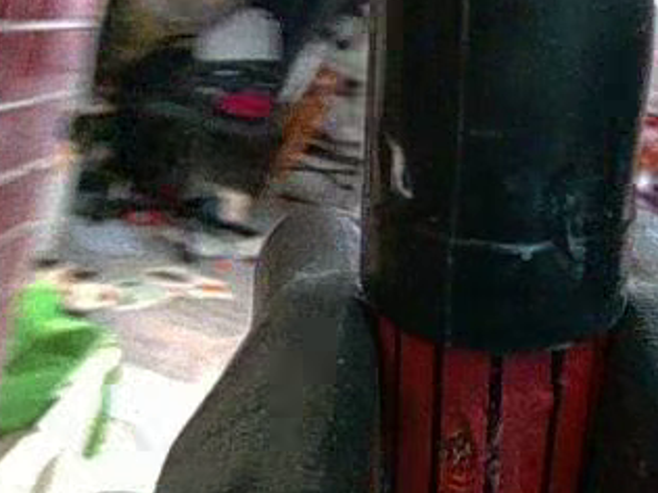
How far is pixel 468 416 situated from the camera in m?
0.070

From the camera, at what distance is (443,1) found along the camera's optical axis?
61mm

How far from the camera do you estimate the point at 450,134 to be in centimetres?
6.3

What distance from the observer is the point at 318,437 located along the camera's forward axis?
0.196ft

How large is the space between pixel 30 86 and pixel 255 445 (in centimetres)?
46.5

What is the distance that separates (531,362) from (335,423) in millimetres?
17

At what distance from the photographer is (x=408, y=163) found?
0.065 m

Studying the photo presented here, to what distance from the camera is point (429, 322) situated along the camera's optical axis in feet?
0.224

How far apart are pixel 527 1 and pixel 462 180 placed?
0.045ft

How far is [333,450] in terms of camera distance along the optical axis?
5.9cm

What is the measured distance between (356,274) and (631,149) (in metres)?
0.027

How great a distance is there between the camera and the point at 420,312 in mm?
69

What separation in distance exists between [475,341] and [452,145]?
16 mm

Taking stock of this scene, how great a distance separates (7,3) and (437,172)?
16.06 inches

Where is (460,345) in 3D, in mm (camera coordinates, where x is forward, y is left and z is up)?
(67, -11, -8)

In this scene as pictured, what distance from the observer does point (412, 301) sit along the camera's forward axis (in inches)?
2.71

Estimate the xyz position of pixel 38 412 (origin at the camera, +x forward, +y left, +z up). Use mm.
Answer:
(1036, 336, -193)

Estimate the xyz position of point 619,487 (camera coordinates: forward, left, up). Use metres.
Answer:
(0.063, -0.022, -0.018)
